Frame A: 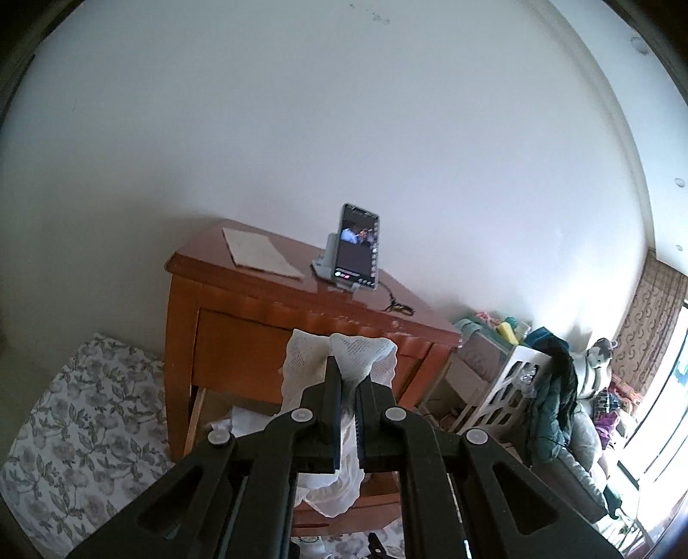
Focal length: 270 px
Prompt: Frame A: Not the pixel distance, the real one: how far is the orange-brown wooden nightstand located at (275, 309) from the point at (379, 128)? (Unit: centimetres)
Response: 59.3 cm

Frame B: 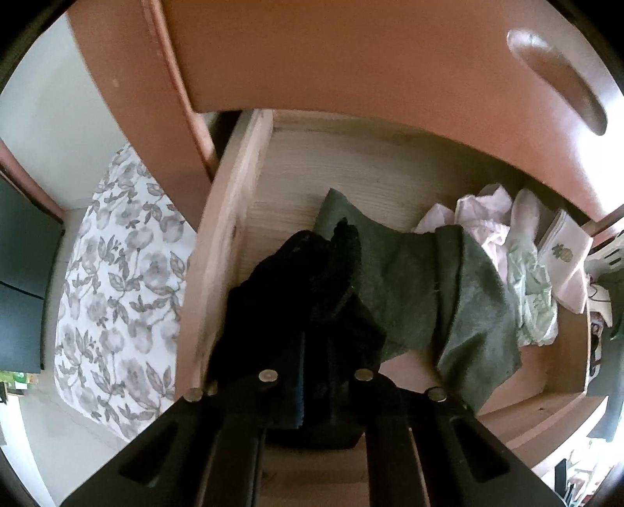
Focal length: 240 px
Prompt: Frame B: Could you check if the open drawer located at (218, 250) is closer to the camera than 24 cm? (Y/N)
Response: Y

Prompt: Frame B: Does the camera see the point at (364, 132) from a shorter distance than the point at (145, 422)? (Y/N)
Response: Y

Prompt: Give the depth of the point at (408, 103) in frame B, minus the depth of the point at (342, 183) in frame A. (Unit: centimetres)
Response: -58.5 cm

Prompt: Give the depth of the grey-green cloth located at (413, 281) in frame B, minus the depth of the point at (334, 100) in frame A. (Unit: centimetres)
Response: -41.1 cm

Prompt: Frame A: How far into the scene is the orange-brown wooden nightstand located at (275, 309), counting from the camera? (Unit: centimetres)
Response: 35.4 cm

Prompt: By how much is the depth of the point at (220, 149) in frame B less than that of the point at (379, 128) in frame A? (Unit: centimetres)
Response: 48.9 cm

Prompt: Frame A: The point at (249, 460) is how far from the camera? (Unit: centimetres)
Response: 6.1 cm

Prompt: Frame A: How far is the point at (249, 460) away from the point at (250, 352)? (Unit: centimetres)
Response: 34.0 cm

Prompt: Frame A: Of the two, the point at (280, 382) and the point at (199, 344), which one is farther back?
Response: the point at (280, 382)

